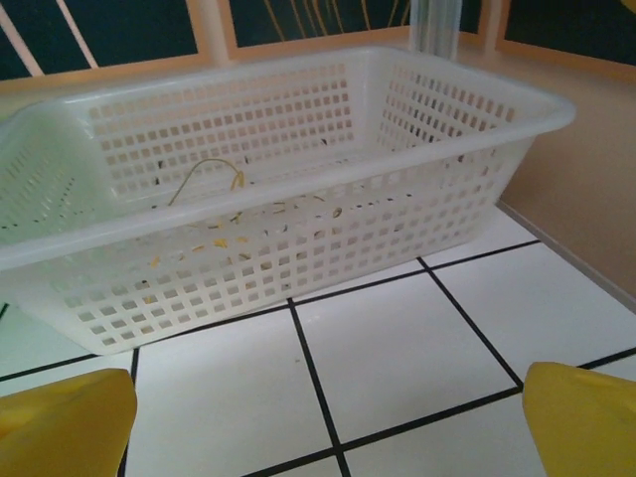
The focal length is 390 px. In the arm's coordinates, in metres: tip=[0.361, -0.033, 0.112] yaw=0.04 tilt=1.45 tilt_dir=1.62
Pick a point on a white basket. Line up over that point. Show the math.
White basket: at (299, 239)
Where the gripper would land: below the picture
Gap right in the picture ≈ -0.014 m
Gap up in the picture ≈ 0.117 m
Picture right, in the arm's axes = (cos(yaw), sin(yaw)) = (cos(0.04), sin(0.04)) = (0.999, 0.040)
Picture up, in the arm's axes = (-sin(yaw), cos(yaw)) = (-0.040, 0.999)
Move = gap right × picture right + gap up × picture up = -0.014 × (0.999, 0.040) + 0.117 × (-0.040, 0.999) = (-0.019, 0.116) m
New position = tip + move = (0.361, -0.033) + (-0.019, 0.116) = (0.342, 0.083) m
Distance to move = √((-0.019)² + 0.116²) = 0.118 m
Lined up before the move (within 0.02 m)? 0.118 ≥ 0.02, so no
